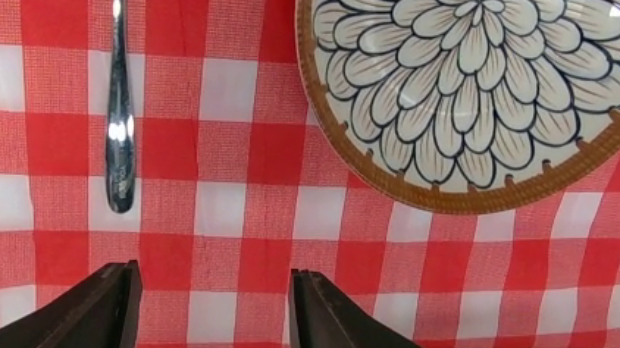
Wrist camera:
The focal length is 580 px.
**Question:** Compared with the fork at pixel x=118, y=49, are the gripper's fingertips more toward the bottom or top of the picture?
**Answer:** Bottom.

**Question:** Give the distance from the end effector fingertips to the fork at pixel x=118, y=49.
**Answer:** 15.5 cm.

